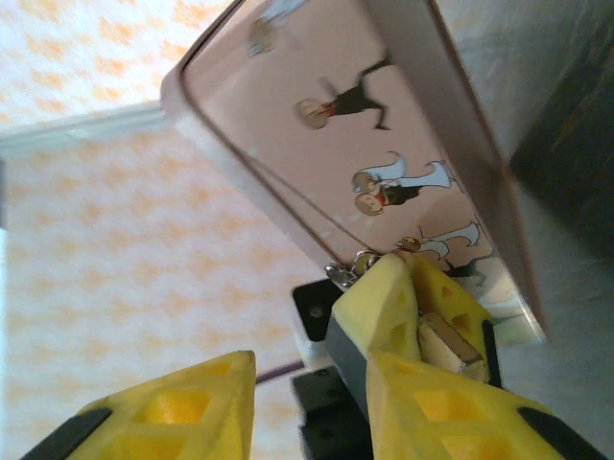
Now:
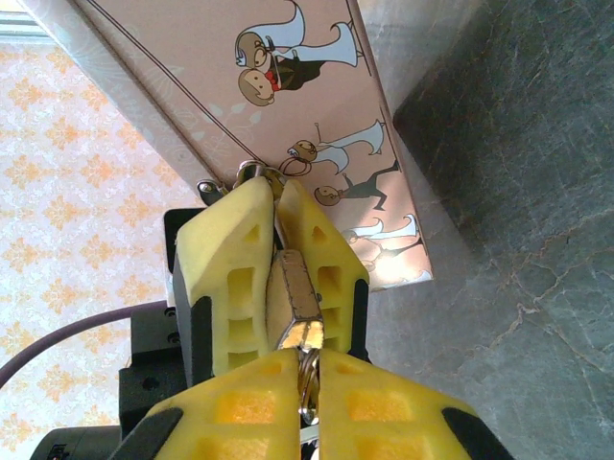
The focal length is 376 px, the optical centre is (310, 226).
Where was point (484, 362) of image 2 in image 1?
out of view
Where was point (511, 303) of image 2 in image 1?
out of view
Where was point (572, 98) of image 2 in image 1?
out of view
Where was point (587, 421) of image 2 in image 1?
out of view
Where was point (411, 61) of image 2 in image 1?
[536, 107]
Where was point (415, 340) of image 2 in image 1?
[579, 410]
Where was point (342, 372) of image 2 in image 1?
on the gripper
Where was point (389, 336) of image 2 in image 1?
[540, 395]
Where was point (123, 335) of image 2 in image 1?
hidden
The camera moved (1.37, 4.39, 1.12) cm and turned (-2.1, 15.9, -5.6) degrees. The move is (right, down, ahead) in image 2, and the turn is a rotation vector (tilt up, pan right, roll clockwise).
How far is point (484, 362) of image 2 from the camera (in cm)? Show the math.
In image 1: out of view, so can't triangulate
Estimated depth ≈ 20.8 cm
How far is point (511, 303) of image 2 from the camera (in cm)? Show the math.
In image 1: out of view, so can't triangulate
Estimated depth ≈ 18.4 cm
